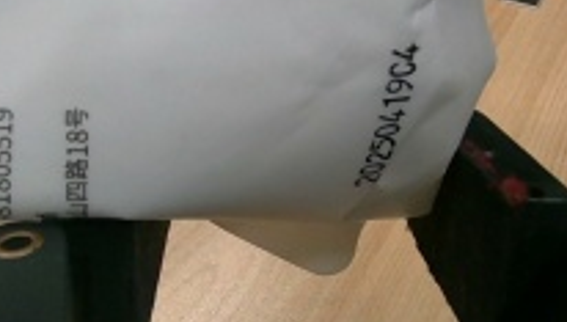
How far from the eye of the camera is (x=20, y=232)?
0.060 metres

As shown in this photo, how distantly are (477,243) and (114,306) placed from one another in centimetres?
4.5

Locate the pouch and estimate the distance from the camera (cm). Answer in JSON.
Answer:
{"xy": [103, 53], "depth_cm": 5.6}

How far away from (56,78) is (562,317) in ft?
0.208

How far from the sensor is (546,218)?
7.1 cm

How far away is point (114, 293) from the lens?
67 mm

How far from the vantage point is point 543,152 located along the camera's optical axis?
0.826 feet

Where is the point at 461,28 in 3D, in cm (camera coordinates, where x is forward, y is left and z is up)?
(6.5, -1.9, 1.4)

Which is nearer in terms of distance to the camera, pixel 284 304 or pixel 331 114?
pixel 331 114

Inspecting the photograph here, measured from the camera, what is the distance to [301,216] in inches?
2.77

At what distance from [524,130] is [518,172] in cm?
20.0

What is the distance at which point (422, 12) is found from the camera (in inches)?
2.40

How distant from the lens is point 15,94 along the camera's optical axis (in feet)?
0.184

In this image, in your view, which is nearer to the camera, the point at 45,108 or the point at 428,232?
the point at 45,108

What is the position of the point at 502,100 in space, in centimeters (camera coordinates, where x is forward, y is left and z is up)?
(27.7, -9.8, 2.8)

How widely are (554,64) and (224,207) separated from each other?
0.914 feet

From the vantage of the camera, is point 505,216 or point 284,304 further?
point 284,304

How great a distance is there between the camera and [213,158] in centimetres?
6.0
